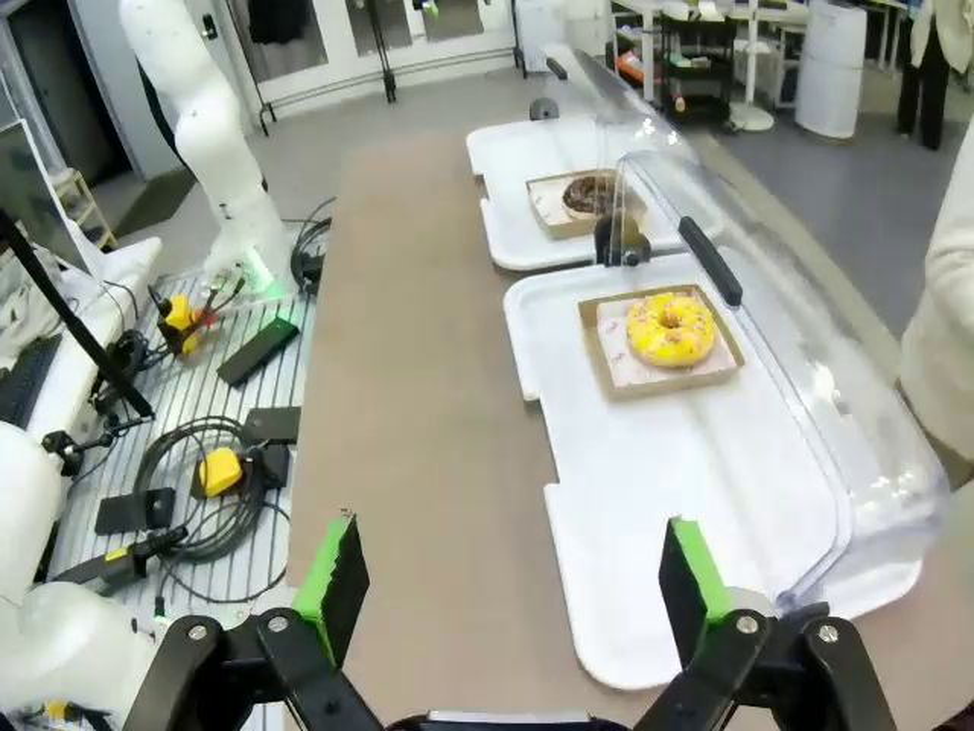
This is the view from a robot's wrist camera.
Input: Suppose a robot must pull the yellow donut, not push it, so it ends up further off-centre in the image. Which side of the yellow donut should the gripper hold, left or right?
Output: right
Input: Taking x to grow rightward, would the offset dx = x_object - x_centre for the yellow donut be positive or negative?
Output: positive
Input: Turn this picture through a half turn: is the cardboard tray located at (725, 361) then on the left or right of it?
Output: left
